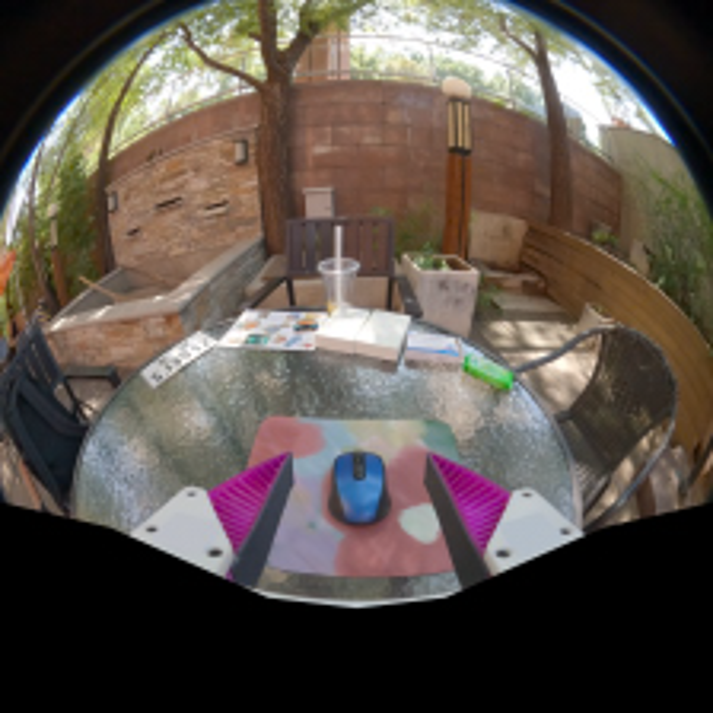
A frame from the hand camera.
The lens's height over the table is 28.6 cm.
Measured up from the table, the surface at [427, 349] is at 1.8 cm.
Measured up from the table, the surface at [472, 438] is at 0.0 cm.
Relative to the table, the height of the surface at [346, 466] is 3.1 cm.
